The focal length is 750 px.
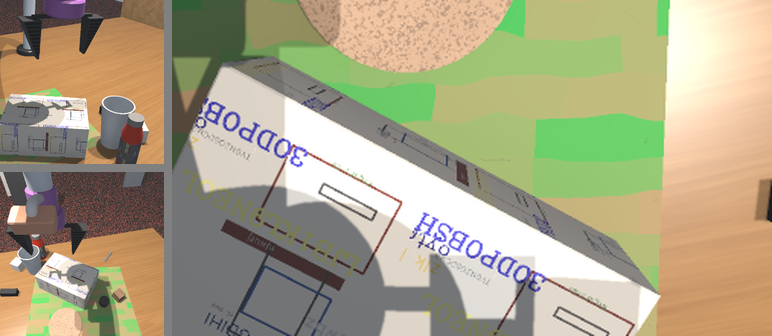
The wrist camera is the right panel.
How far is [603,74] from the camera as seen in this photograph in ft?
1.095

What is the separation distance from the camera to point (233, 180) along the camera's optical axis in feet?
0.851

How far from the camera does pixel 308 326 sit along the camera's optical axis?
0.269m

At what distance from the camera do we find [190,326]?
268 mm

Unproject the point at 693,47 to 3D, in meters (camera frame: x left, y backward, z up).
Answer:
(-0.096, -0.333, 0.052)

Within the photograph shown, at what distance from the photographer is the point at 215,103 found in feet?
0.835

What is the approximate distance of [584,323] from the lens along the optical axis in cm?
27.2

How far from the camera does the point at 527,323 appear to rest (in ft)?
0.891

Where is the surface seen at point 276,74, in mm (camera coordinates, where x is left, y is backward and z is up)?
(75, -288, 36)

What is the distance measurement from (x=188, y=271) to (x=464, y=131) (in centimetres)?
13.3

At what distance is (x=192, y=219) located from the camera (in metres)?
0.261

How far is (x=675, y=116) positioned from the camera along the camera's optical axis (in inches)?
13.31

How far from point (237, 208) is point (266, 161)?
0.78 inches

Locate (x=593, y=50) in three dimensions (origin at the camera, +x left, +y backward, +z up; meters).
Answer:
(-0.052, -0.332, 0.051)
